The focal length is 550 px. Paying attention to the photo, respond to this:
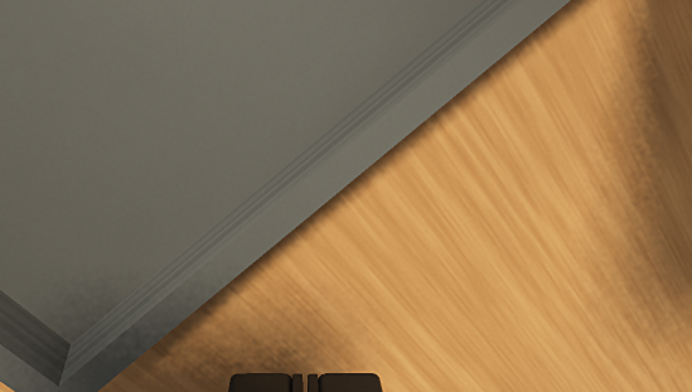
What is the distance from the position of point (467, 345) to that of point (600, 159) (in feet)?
0.178

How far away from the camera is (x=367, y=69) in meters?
0.107

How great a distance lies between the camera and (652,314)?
0.506 feet

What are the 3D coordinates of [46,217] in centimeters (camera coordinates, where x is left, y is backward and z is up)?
(5.5, -9.7, -0.4)

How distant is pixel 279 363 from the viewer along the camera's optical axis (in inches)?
4.90

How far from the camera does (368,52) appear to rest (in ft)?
0.348

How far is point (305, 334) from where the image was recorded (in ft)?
0.407

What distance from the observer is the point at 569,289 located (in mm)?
143

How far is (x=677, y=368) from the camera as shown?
0.539 feet

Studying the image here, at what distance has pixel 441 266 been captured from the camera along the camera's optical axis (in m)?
0.129

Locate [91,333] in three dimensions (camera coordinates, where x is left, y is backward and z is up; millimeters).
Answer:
(50, -103, -27)

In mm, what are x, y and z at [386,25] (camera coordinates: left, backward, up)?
(-7, -106, 31)

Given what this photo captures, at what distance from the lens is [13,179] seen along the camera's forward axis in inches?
3.68
